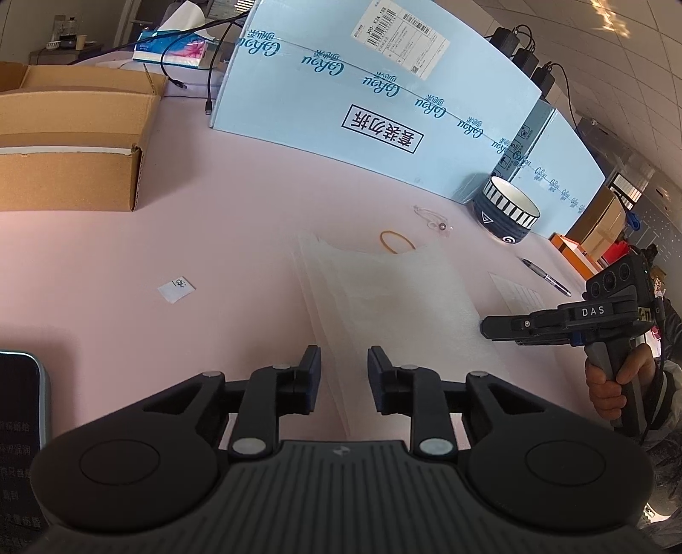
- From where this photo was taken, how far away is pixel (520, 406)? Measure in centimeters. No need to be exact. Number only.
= 7
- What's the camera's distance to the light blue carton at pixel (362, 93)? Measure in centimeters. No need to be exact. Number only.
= 38
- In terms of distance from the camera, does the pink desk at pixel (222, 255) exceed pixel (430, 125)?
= No
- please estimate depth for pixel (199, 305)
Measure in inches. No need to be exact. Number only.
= 7
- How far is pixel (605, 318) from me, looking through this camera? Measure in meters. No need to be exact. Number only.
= 0.19
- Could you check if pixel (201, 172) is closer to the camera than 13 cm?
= No
